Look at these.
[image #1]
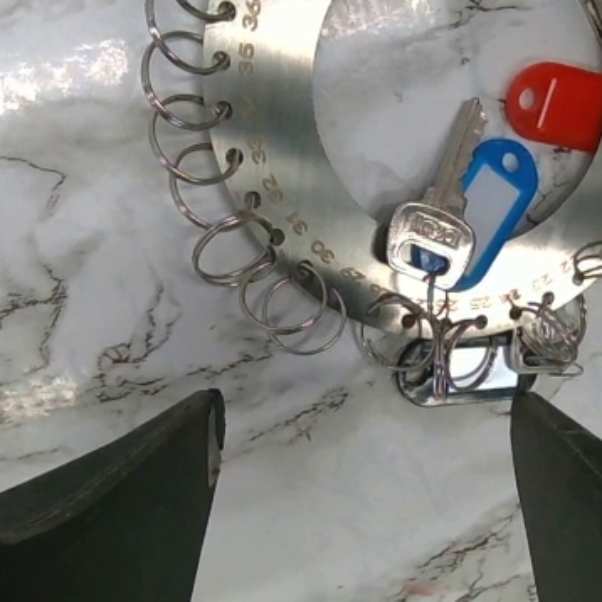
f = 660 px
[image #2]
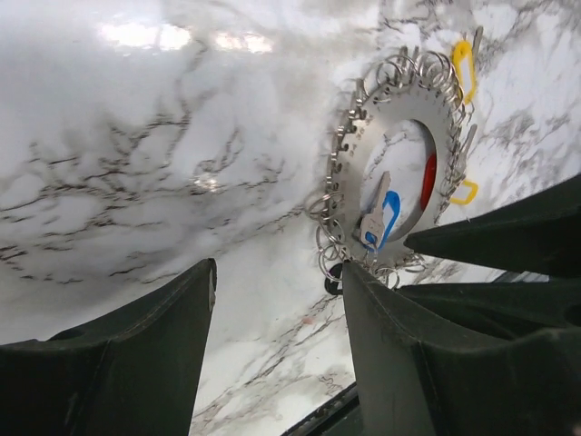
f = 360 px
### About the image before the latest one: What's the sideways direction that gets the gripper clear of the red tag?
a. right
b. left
b.

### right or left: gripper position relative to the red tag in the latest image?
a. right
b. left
b.

